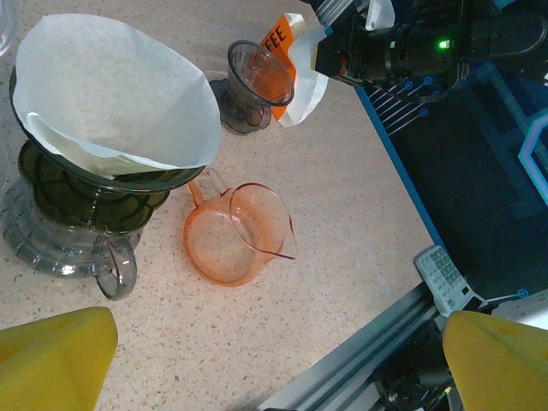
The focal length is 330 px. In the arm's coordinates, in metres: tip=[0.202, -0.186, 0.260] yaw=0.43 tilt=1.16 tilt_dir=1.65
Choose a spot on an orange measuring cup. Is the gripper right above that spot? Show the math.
Orange measuring cup: at (235, 235)
Going straight down, the gripper lands at: (87, 379)
Error right in the image ≈ 0.121 m
Error up in the image ≈ 0.162 m
Image right, in the arm's axes = (cos(yaw), sin(yaw)) = (cos(0.43), sin(0.43)) = (0.909, 0.417)
Image up, in the arm's axes = (-sin(yaw), cos(yaw)) = (-0.417, 0.909)
Move = error right × image right + error up × image up = 0.121 × (0.909, 0.417) + 0.162 × (-0.417, 0.909) = (0.042, 0.198) m
Goal = tip + move = (0.202, -0.186) + (0.042, 0.198) = (0.244, 0.012) m
Distance to move = √(0.042² + 0.198²) = 0.202 m
Lined up (within 0.02 m)? 0.202 ≥ 0.02, so no
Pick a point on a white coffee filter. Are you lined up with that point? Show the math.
White coffee filter: at (112, 90)
Going straight down, the gripper lands at: (87, 379)
Error right in the image ≈ -0.058 m (measured in the arm's xy plane; from this camera angle, the point appears right of the landing spot)
Error up in the image ≈ 0.151 m
Image right, in the arm's axes = (cos(yaw), sin(yaw)) = (cos(0.43), sin(0.43)) = (0.909, 0.417)
Image up, in the arm's axes = (-sin(yaw), cos(yaw)) = (-0.417, 0.909)
Move = error right × image right + error up × image up = -0.058 × (0.909, 0.417) + 0.151 × (-0.417, 0.909) = (-0.116, 0.113) m
Goal = tip + move = (0.202, -0.186) + (-0.116, 0.113) = (0.086, -0.073) m
Distance to move = √((-0.116)² + 0.113²) = 0.162 m
Lined up (within 0.02 m)? 0.162 ≥ 0.02, so no
